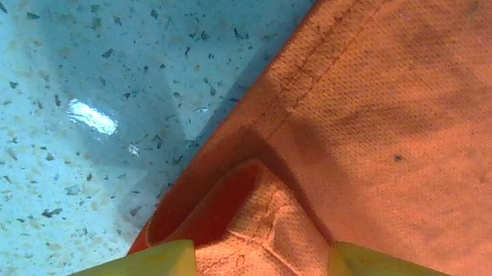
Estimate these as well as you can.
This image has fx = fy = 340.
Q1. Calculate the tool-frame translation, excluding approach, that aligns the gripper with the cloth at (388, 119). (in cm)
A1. To line the gripper up with the cloth at (388, 119) in its own frame, it should move 4.0 centimeters to the right and 2.9 centimeters up.

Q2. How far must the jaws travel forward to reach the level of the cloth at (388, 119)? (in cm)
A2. Depth-wise, along the approach, the cloth at (388, 119) lies in front of the fingers by 3.1 centimeters.

